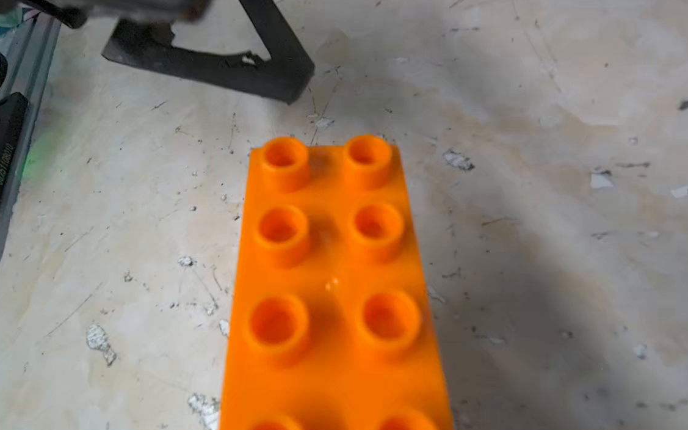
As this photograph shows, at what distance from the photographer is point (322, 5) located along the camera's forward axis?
28.9 cm

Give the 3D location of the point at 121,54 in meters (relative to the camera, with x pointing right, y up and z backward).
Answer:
(-0.080, 0.054, -0.144)

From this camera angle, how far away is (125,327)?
0.601ft

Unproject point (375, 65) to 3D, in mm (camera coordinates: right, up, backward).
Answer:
(17, 78, -232)

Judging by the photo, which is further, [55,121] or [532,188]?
[55,121]

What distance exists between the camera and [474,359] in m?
0.13

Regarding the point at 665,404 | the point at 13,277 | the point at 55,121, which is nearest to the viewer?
the point at 665,404

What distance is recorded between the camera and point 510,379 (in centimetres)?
12.6

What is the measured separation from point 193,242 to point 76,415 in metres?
0.08

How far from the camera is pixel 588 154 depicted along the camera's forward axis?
0.525 ft

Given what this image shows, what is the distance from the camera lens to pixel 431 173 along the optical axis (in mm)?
178

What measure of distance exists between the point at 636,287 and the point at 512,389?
0.157 feet

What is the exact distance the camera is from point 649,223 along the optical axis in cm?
14.0

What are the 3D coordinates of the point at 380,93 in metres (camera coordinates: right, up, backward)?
(0.018, 0.059, -0.217)

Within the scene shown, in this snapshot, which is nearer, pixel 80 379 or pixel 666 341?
pixel 666 341

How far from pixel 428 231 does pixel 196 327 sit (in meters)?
0.10

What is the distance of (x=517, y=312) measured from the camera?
0.447ft

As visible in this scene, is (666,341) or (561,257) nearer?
(666,341)

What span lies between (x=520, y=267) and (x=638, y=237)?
0.04 metres

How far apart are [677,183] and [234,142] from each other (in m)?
0.20

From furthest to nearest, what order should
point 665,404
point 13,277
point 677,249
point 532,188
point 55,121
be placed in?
point 55,121 → point 13,277 → point 532,188 → point 677,249 → point 665,404

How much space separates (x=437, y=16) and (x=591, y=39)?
0.08m

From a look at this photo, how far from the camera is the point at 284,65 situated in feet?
0.46
